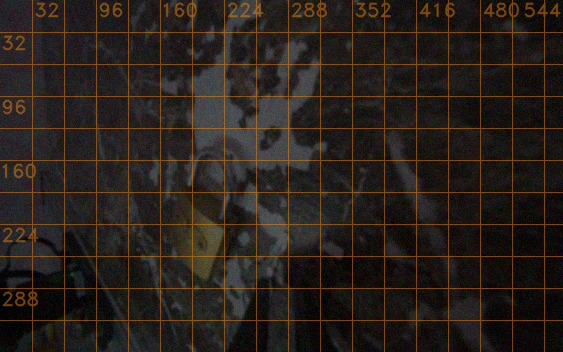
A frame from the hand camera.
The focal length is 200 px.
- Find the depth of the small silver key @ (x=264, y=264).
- That's 4.4 in.
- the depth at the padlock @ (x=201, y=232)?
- That's 4.5 in.
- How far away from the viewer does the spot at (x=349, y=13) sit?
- The depth is 3.0 in.
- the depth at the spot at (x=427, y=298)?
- It's about 2.8 in away.
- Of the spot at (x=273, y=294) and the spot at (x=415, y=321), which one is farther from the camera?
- That's the spot at (x=273, y=294).
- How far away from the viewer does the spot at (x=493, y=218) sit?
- Approximately 2.4 in.
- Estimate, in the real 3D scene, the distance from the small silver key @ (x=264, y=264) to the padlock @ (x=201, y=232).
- My estimate is 1.6 in.
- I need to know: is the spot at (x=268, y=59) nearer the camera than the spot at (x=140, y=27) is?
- Yes
